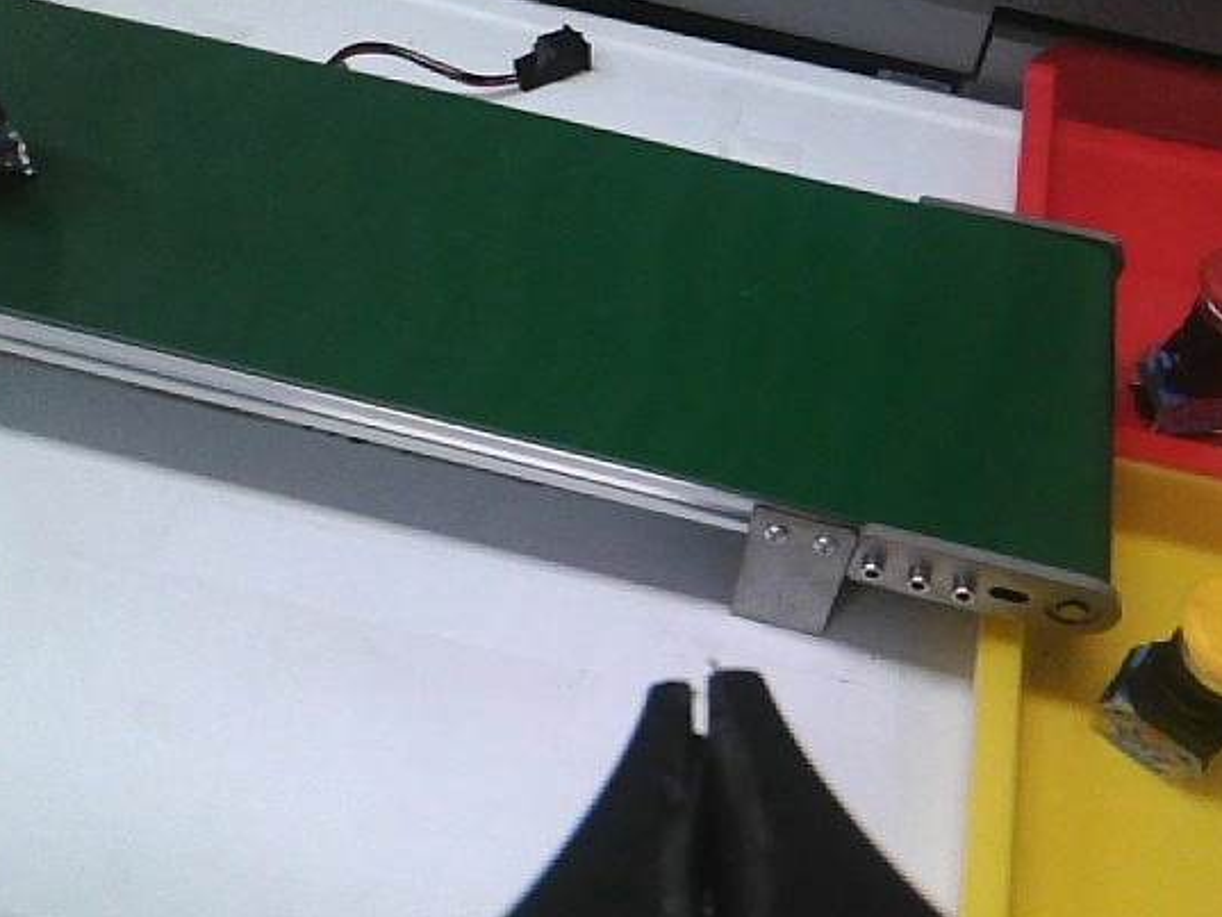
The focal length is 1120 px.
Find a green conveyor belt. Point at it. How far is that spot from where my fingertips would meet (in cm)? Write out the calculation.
Where the fingertips would meet: at (724, 765), depth ~ 11.7 cm
Green conveyor belt: at (806, 347), depth ~ 37.8 cm
Forward = object depth - fingertip depth = 37.8 - 11.7 = 26.1 cm
Right of the fingertips ~ 3.4 cm
Down from the fingertips ~ -7.0 cm
Total distance = sqrt(forward**2 + right**2 + down**2) = sqrt(26.1**2 + 3.4**2 + (-7.0)**2) = 27.2 cm
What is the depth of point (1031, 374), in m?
0.379
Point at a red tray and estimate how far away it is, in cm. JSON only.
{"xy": [1186, 160], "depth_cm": 55.7}
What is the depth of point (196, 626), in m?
0.378
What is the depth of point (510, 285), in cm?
38.3
